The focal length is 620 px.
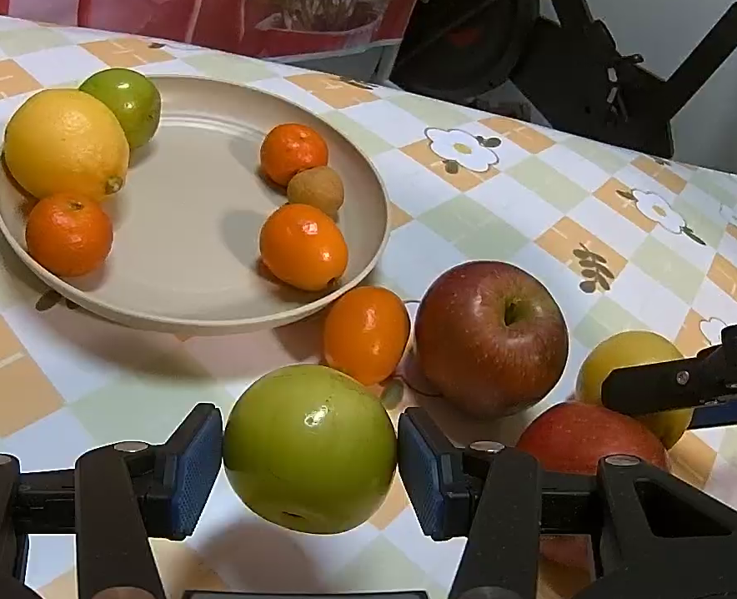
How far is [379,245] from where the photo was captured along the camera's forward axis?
0.291m

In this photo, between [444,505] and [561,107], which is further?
[561,107]

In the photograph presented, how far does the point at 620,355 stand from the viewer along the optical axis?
25.6 centimetres

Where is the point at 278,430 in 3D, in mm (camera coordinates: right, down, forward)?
(-20, 30, 138)

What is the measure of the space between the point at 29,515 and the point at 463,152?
404 millimetres

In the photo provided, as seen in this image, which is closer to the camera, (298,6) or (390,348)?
(390,348)

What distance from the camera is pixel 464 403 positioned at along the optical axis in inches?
9.89

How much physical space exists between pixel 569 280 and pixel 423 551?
20.9 cm

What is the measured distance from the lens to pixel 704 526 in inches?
3.05

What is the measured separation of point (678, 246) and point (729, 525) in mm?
427

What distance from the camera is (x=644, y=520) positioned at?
0.078 metres

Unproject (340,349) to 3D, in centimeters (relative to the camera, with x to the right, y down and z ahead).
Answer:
(-1.1, 2.0, 24.6)

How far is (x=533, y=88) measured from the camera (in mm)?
1362

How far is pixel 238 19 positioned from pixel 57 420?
0.927m

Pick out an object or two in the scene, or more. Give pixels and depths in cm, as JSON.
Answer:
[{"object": "oval orange fruit", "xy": [367, 334], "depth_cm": 24.6}, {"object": "beige plate", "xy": [194, 293], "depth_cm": 26.9}, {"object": "red apple", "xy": [490, 336], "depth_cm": 23.7}]

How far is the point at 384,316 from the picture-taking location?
0.251 metres

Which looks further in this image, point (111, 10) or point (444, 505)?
point (111, 10)

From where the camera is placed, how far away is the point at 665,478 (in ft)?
0.301
